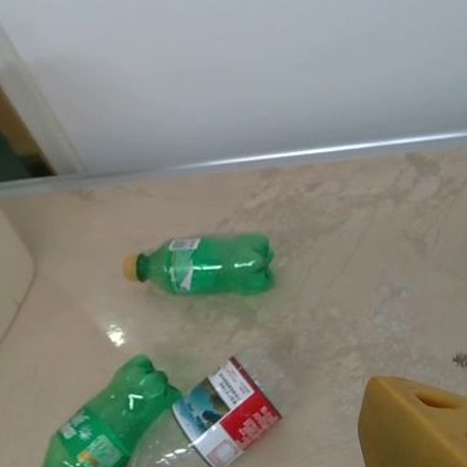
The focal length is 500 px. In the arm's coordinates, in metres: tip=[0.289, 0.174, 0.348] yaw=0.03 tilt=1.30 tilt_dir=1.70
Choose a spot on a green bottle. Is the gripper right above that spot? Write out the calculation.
Green bottle: pixel (98, 426)
Going straight down, the gripper lands: below the picture
Error right in the picture ≈ -0.166 m
Error up in the picture ≈ 0.135 m
Picture right, in the arm's axes = (cos(yaw), sin(yaw)) = (cos(0.03), sin(0.03)) = (1.000, 0.030)
Picture up, in the arm's axes = (-sin(yaw), cos(yaw)) = (-0.030, 1.000)
Move = error right * picture right + error up * picture up = -0.166 * (1.000, 0.030) + 0.135 * (-0.030, 1.000) = (-0.170, 0.130) m
Goal = tip + move = (0.289, 0.174) + (-0.170, 0.130) = (0.119, 0.304) m
Distance to move = sqrt((-0.170)^2 + 0.130^2) = 0.214 m
Lined up (within 0.02 m)? 0.214 >= 0.02, so no
